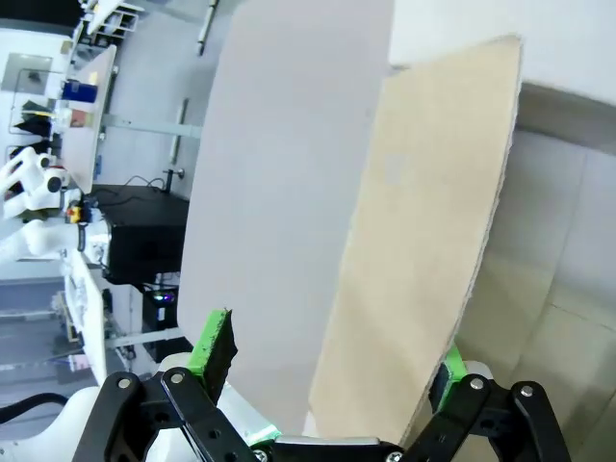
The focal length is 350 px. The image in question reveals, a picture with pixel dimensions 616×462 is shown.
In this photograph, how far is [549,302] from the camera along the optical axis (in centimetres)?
20.2

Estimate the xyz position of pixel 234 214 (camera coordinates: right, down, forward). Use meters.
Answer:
(-0.097, -0.042, 0.408)

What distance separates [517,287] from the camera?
0.217 m

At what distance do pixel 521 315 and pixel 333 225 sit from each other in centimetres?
17.6

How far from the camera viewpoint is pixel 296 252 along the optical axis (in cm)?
34.7

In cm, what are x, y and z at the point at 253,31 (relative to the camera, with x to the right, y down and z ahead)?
(-7.4, -26.4, 35.9)

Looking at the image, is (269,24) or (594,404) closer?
(594,404)

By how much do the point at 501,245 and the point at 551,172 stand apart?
0.063 meters

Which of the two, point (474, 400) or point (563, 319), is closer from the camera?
point (474, 400)

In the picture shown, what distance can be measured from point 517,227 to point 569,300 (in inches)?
2.52

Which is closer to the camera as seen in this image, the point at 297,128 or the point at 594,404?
the point at 594,404

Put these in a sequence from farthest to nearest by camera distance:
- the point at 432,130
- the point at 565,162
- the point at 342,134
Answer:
the point at 342,134, the point at 565,162, the point at 432,130

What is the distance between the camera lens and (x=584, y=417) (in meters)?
0.177

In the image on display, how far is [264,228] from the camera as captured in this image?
0.375m

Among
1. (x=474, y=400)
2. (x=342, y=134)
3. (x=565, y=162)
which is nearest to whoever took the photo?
(x=474, y=400)

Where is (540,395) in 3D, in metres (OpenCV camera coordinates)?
(0.070, 0.045, 0.086)

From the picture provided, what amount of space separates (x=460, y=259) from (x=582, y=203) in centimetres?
15.3

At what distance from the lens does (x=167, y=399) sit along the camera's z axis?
0.307 ft

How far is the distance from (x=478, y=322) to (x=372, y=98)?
0.199 meters

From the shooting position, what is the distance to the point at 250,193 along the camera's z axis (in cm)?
38.4

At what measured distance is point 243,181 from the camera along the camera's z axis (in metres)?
0.392

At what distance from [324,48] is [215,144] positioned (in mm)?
198

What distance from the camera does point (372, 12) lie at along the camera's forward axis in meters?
0.256
